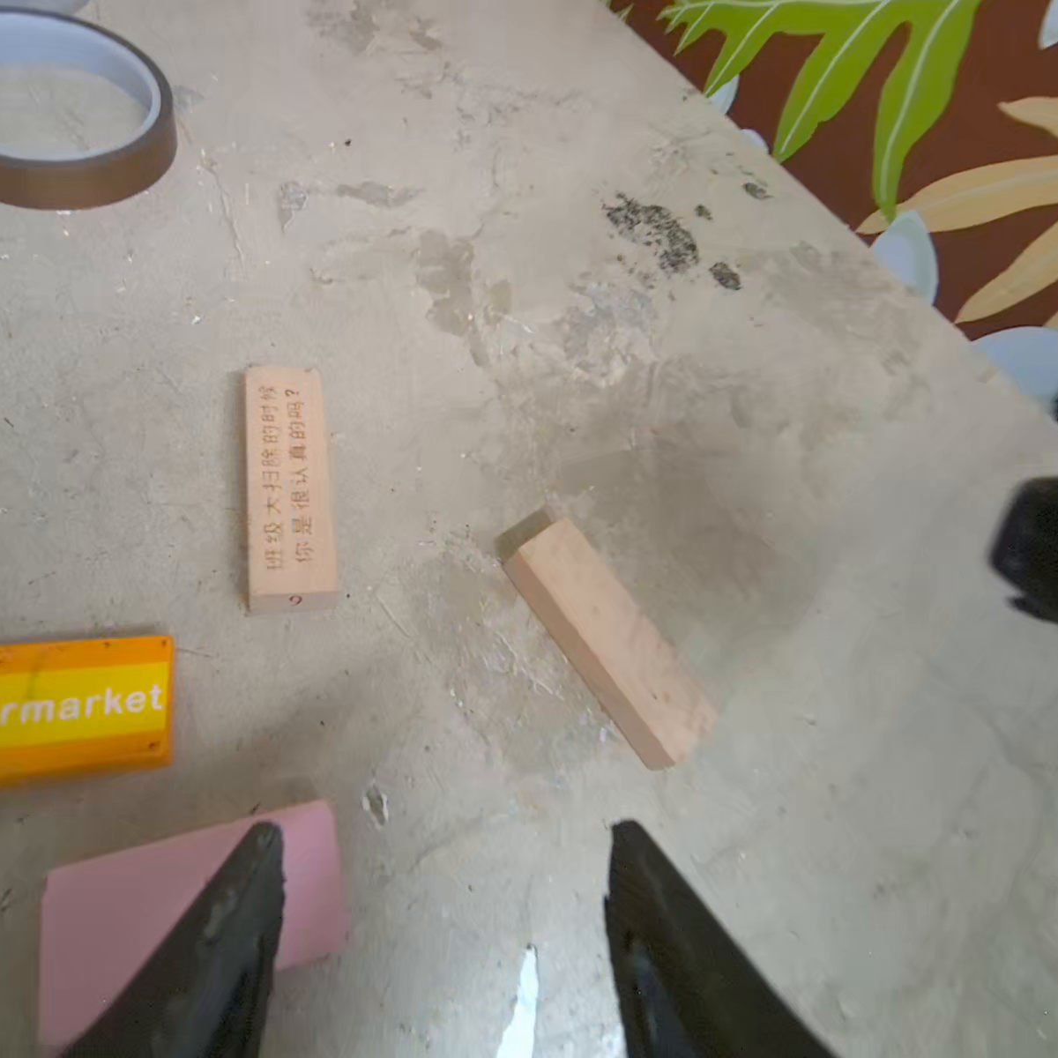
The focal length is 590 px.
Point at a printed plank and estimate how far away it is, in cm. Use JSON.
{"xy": [290, 486], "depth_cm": 17.8}
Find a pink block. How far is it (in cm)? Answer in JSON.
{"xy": [145, 906], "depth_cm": 12.6}
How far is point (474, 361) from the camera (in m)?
0.240
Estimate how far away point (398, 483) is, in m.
0.205
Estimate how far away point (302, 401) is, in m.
0.193
